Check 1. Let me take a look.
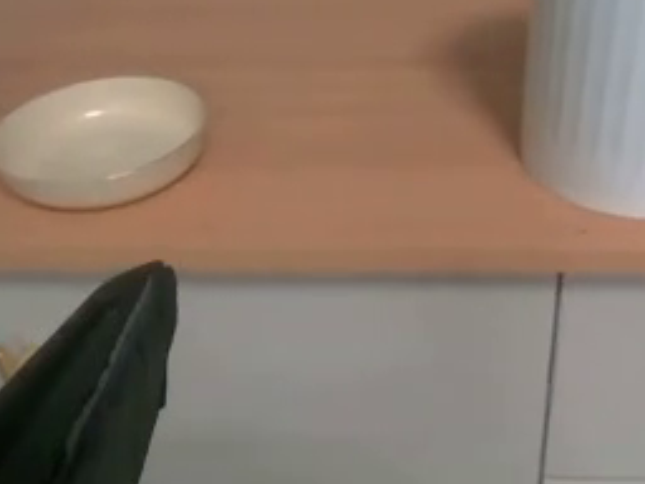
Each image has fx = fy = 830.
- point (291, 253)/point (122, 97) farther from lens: point (122, 97)
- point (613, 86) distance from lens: 0.405 m
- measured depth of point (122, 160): 0.560 m
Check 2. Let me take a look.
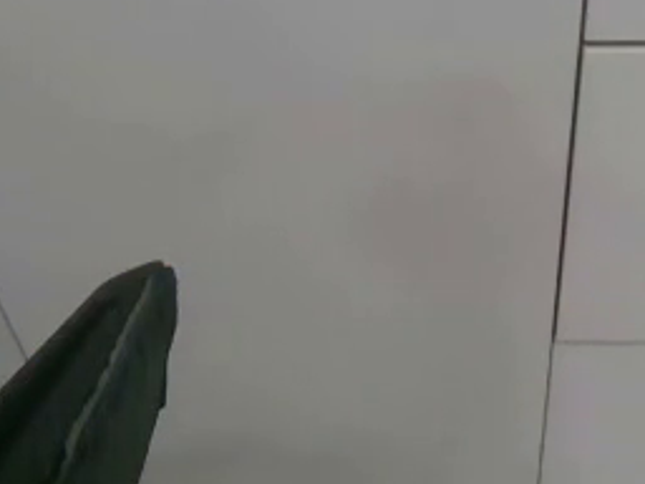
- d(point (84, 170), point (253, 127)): 0.113 m
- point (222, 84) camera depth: 0.461 m
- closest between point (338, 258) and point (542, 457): point (338, 258)
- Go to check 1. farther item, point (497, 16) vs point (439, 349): point (497, 16)
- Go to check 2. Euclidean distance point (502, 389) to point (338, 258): 0.166 m
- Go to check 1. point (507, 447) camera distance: 0.576 m
